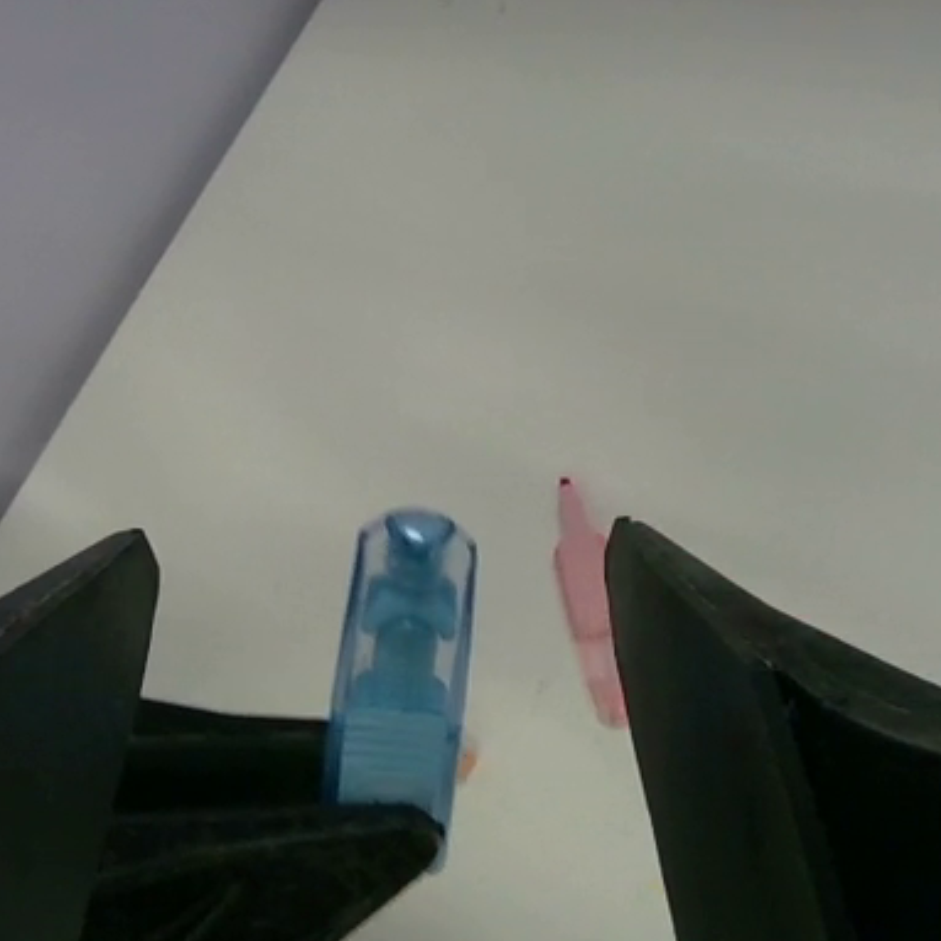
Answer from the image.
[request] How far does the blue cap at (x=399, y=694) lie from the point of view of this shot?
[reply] about 17.5 centimeters
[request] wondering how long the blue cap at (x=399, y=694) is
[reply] about 5.5 centimeters
